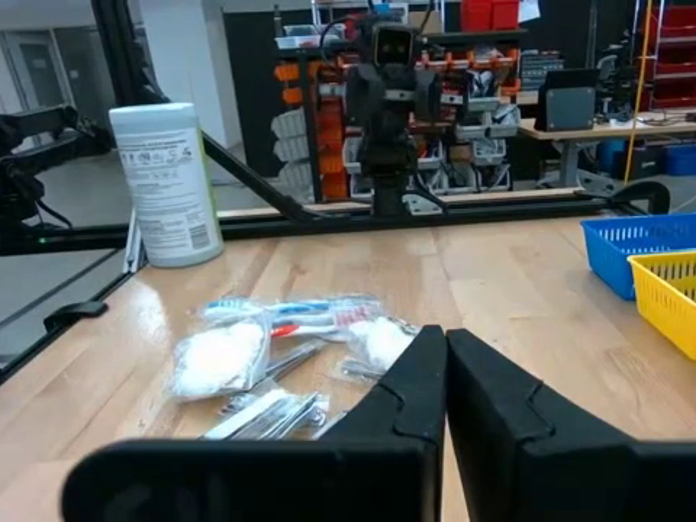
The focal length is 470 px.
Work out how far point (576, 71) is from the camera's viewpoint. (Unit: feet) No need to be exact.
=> approximately 7 feet
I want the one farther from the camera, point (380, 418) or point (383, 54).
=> point (383, 54)
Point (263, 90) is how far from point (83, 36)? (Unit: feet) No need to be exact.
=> approximately 7 feet
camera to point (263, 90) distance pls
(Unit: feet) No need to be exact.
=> approximately 12 feet
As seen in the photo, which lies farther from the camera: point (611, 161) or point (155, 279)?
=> point (611, 161)
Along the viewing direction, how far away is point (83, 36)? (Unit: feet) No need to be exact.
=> approximately 15 feet
